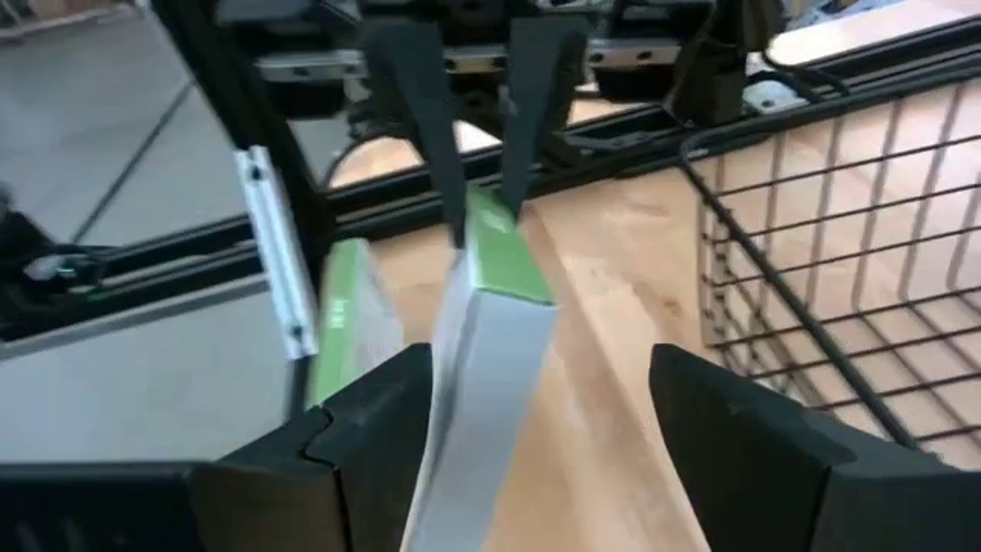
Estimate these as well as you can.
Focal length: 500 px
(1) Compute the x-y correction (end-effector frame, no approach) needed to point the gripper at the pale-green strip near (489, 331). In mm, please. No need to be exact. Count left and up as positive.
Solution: (+11, +8)
